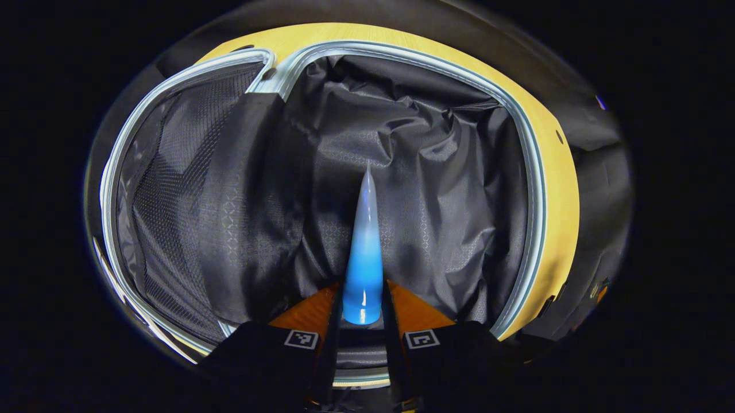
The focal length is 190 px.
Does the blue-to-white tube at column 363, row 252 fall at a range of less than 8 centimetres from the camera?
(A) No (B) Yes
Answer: (A) No
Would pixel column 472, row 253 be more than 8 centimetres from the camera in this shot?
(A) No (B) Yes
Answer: (B) Yes
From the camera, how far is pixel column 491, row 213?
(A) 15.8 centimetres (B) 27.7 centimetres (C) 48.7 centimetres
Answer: (A) 15.8 centimetres
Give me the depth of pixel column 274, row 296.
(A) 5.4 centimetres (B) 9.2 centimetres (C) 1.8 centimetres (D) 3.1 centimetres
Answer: (B) 9.2 centimetres
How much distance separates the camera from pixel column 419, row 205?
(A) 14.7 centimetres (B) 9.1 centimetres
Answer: (A) 14.7 centimetres
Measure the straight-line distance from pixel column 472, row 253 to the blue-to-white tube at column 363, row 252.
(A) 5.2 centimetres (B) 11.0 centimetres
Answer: (B) 11.0 centimetres
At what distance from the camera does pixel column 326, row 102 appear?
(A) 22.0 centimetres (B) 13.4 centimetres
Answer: (B) 13.4 centimetres
